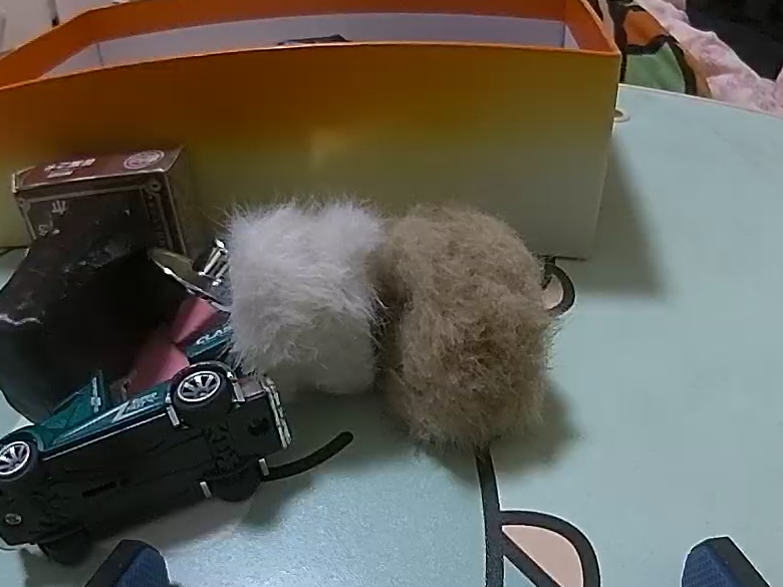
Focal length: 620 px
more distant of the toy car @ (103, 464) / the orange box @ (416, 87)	The orange box.
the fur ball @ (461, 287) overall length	5.5 cm.
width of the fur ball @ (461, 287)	3.6 cm.
